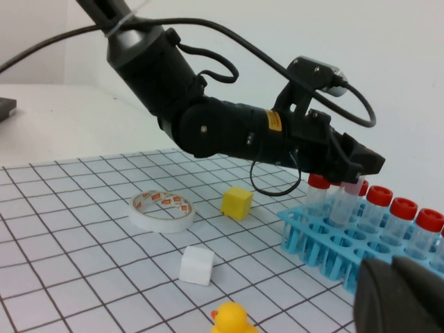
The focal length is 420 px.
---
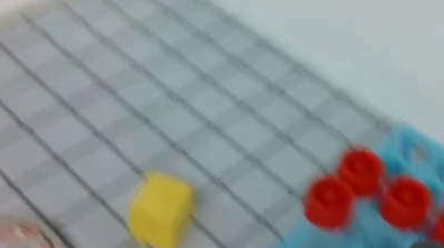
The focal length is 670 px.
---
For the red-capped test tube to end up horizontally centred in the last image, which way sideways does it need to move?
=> Left.
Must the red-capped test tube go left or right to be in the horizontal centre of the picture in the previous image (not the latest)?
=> Left.
